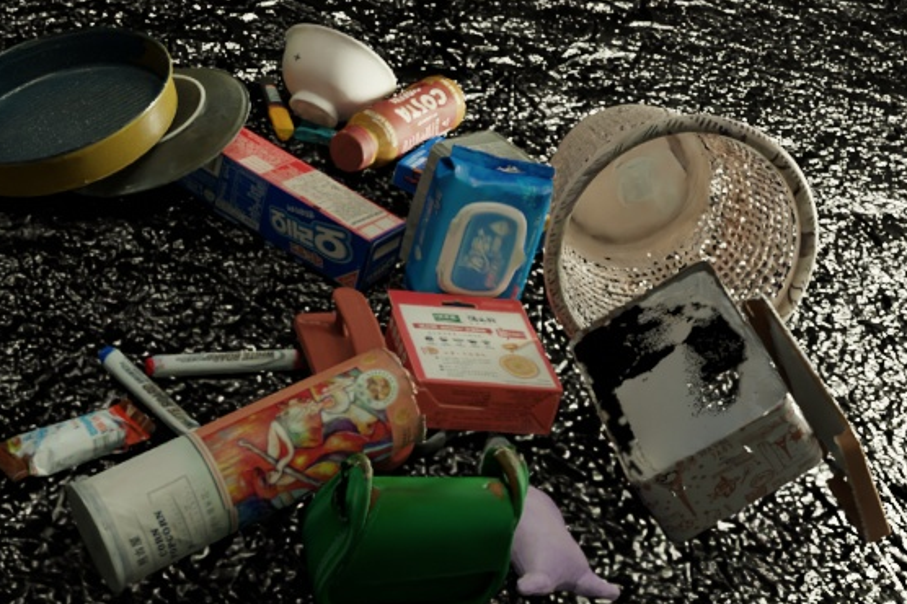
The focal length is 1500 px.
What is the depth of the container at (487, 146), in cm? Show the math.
Opposite edges: (401, 250), (530, 154)
Physical span across the view ≈ 13.7 cm
Span in the image = √((530 - 401)² + (250 - 154)²) = 161 px
Distance = focal length × physical span / span in the image = 1500 × 13.7 / 161 = 127.6 cm
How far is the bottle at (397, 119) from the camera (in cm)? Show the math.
Opposite edges: (331, 158), (462, 92)
Physical span across the view ≈ 14.2 cm
Span in the image = √((462 - 331)² + (158 - 92)²) = 147 px
Distance = focal length × physical span / span in the image = 1500 × 14.2 / 147 = 144.9 cm
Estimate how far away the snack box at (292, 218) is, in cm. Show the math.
Opposite edges: (210, 161), (394, 268)
Physical span across the view ≈ 18.0 cm
Span in the image = √((394 - 210)² + (268 - 161)²) = 213 px
Distance = focal length × physical span / span in the image = 1500 × 18.0 / 213 = 126.8 cm
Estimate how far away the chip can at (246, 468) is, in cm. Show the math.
Opposite edges: (82, 541), (414, 389)
Physical span across the view ≈ 22.6 cm
Span in the image = √((414 - 82)² + (541 - 389)²) = 365 px
Distance = focal length × physical span / span in the image = 1500 × 22.6 / 365 = 92.9 cm
